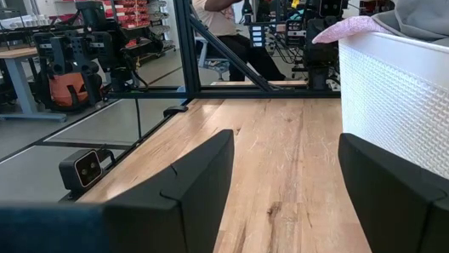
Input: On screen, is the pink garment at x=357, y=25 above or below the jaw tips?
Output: above
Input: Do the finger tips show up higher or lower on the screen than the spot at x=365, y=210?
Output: higher
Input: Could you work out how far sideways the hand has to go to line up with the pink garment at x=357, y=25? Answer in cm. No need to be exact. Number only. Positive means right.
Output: +8
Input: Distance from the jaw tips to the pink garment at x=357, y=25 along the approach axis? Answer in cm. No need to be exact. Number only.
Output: 17
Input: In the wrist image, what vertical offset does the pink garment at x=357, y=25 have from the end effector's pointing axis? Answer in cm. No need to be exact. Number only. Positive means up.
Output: +3
